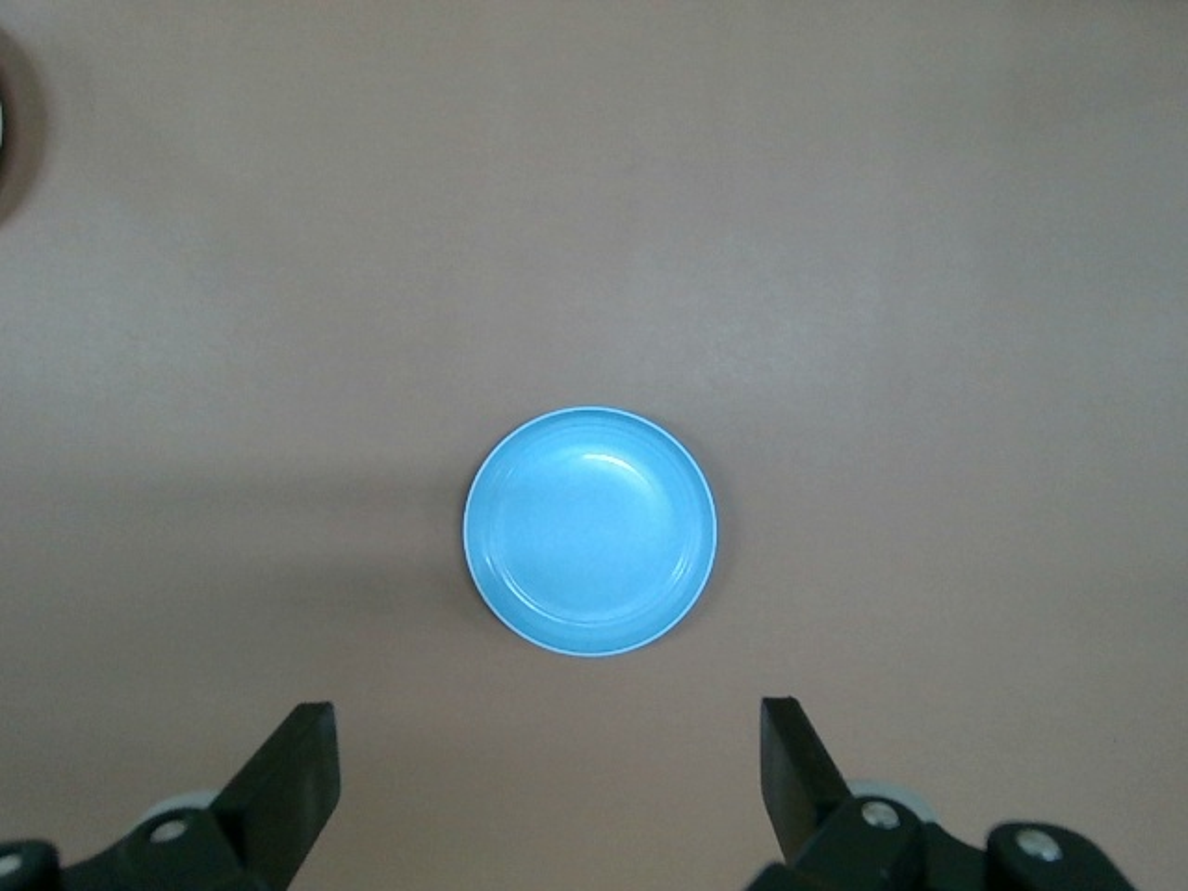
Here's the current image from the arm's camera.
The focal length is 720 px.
<question>From this photo, how wide is the blue plate (cm)? Number only.</question>
<answer>19.6</answer>
<question>How far away from the viewer does the blue plate sit (cm)? Number only.</question>
<answer>58.0</answer>
